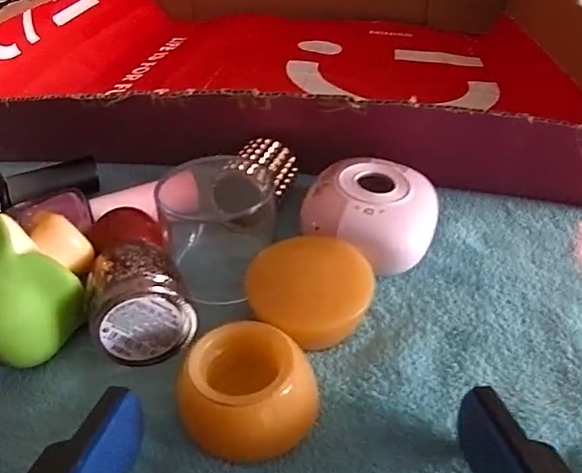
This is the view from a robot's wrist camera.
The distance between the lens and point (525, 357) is 13 cm.
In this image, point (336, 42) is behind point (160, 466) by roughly 25 cm.
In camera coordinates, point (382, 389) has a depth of 13 cm.
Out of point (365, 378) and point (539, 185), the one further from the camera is point (539, 185).
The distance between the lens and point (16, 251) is 12 cm.
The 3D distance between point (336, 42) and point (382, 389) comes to 30 cm.
